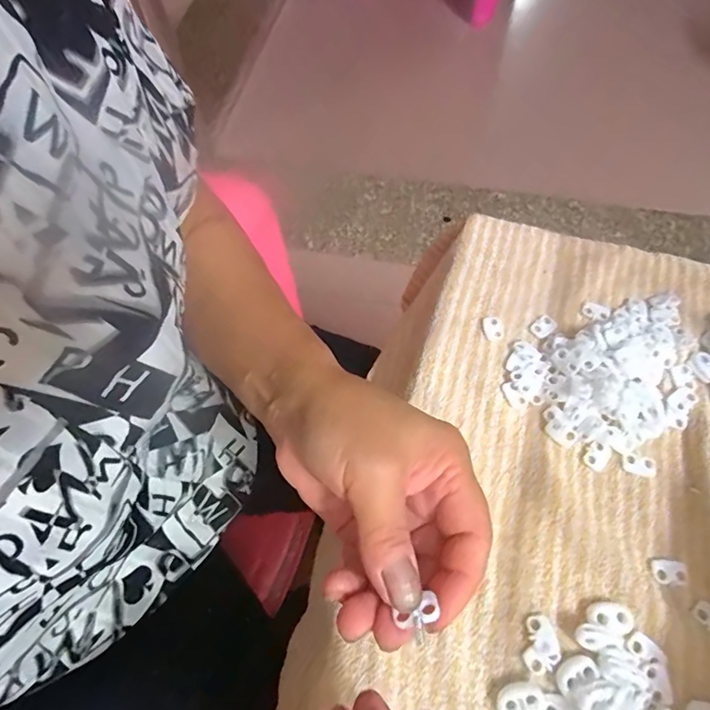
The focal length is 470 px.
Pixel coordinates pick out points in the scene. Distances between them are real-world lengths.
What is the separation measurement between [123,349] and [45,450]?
0.159 ft

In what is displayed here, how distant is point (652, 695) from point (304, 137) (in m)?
1.96

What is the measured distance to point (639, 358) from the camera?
301mm

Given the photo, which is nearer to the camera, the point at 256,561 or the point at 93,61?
the point at 93,61

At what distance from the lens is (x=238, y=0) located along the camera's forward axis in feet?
4.54

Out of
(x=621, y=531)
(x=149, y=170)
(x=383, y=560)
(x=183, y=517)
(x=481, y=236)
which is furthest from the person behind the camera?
(x=481, y=236)

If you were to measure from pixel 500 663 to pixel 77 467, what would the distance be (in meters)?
0.23

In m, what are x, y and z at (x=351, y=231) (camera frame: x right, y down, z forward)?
(-0.008, -0.267, 1.009)

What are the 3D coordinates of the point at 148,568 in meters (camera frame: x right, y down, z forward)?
(-0.127, 0.132, 0.286)

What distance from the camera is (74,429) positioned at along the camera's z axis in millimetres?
190

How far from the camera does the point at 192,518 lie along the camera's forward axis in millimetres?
314

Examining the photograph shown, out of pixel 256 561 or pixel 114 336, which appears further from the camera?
pixel 256 561

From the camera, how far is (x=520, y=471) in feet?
0.93

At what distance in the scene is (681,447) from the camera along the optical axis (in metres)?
0.29

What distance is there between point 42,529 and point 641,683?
281 millimetres

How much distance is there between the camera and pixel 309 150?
185.6 centimetres

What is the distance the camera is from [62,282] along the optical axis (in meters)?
0.18

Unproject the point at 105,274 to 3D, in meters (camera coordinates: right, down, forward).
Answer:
(-0.104, -0.033, 0.194)

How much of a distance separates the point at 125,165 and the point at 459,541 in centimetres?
22.3

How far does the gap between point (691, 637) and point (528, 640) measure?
8.5cm

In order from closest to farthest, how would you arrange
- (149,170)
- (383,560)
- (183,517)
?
(383,560)
(149,170)
(183,517)

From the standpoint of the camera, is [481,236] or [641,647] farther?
[481,236]

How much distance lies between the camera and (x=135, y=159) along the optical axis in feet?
0.71
